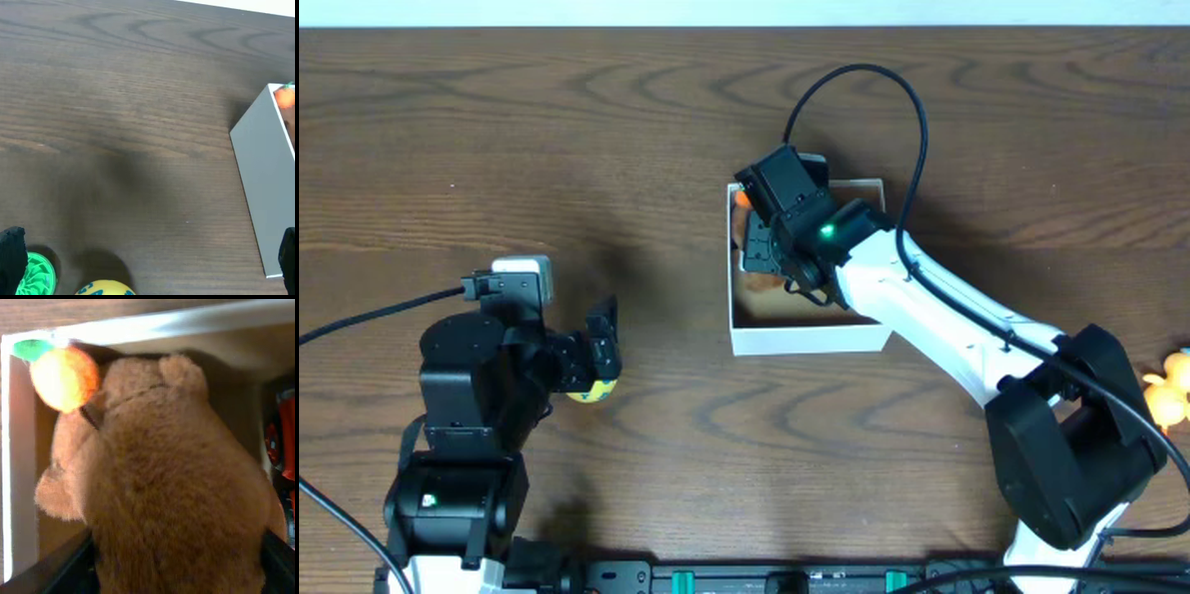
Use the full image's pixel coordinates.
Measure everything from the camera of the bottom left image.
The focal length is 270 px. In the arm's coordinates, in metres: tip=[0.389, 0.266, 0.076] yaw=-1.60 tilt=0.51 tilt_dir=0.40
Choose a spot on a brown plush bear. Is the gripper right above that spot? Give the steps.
Brown plush bear: at (161, 479)
Spot straight below the gripper: (174, 542)
Gap right in the picture ≈ -0.001 m
Gap up in the picture ≈ 0.024 m
Picture right, in the arm's axes = (cos(yaw), sin(yaw)) = (cos(-1.60), sin(-1.60)) = (-0.029, -1.000)
Picture up, in the arm's axes = (-sin(yaw), cos(yaw)) = (1.000, -0.029)
Move = gap right × picture right + gap up × picture up = -0.001 × (-0.029, -1.000) + 0.024 × (1.000, -0.029) = (0.024, 0.000) m
New position = tip + move = (0.389, 0.266) + (0.024, 0.000) = (0.413, 0.266) m
Distance to move = √(0.024² + 0.000²) = 0.024 m
Lined up (within 0.02 m)? 0.024 ≥ 0.02, so no
